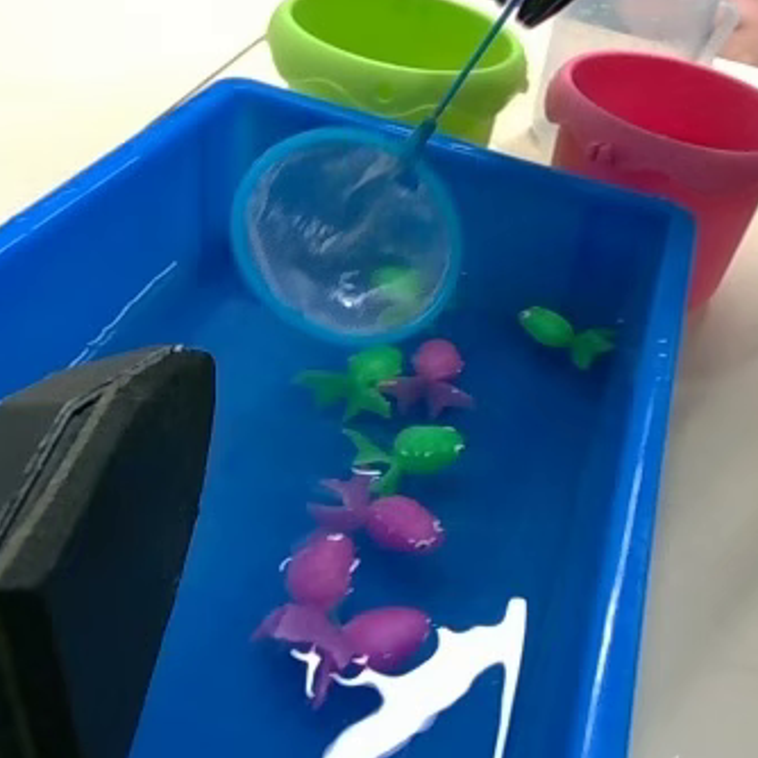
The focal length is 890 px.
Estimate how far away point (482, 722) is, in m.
0.227
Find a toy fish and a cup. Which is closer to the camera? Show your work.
Toy fish: pixel (425, 450), depth: about 28.3 cm
Cup: pixel (636, 103), depth: about 44.8 cm
Depths: 28.3 < 44.8
Answer: toy fish
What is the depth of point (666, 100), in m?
0.451
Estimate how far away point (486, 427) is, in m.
0.317
